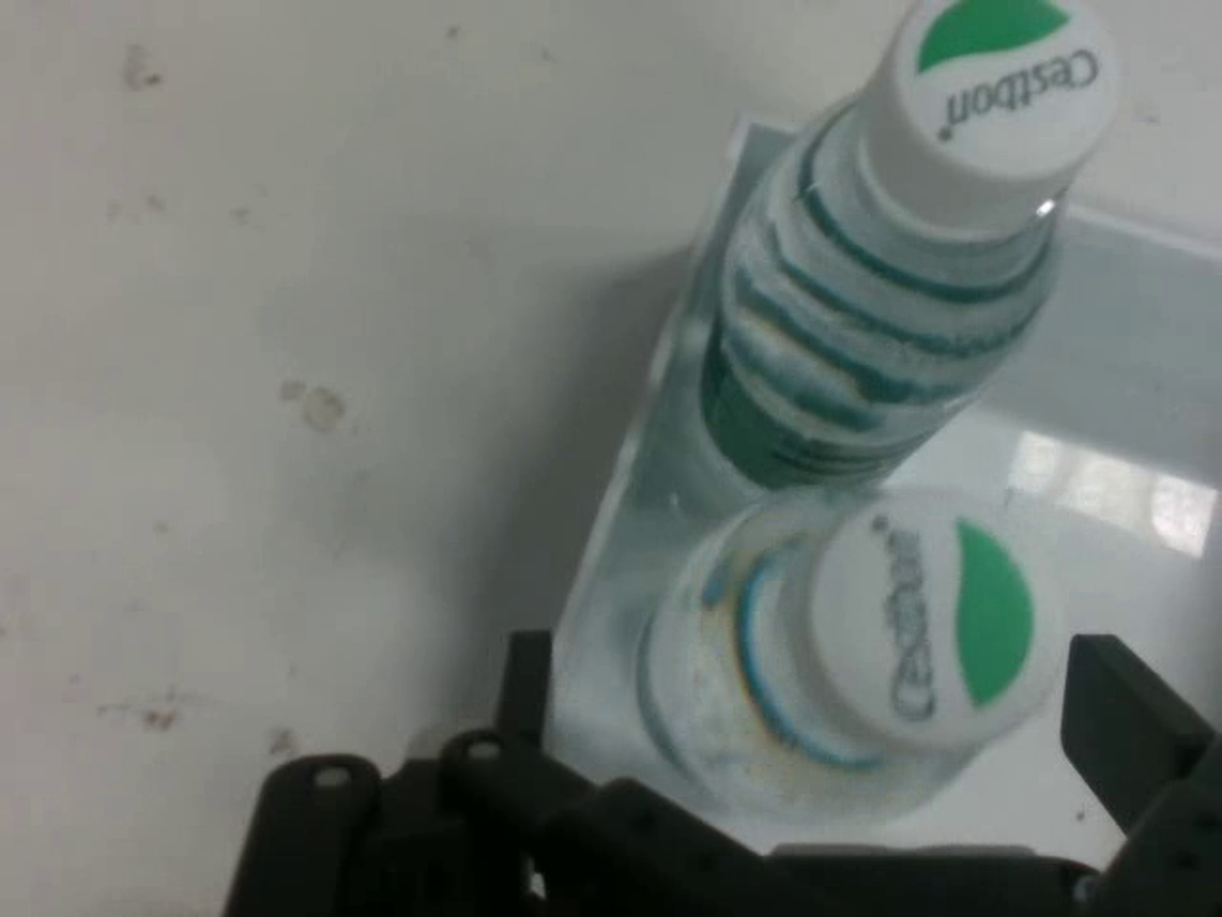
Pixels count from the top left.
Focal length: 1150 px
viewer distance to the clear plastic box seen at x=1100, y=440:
0.335 meters
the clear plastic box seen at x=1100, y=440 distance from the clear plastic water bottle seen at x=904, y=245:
0.186 meters
